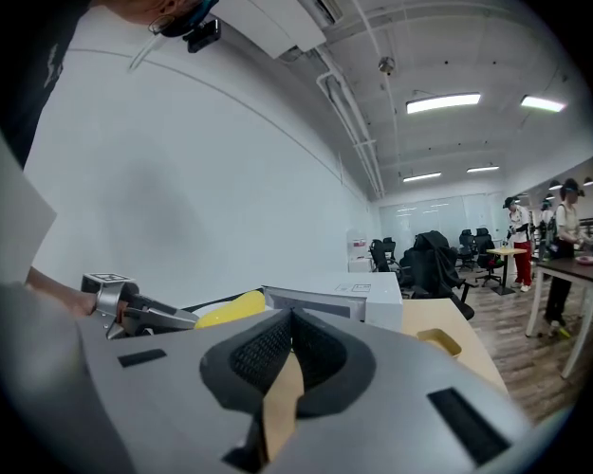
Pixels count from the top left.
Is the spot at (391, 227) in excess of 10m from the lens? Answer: no
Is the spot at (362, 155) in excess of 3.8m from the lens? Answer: no
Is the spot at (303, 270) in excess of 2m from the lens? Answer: no
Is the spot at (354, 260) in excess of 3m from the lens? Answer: no
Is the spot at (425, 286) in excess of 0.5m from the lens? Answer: yes
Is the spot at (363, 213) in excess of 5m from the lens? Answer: no
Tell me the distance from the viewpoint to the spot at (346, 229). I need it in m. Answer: 2.02
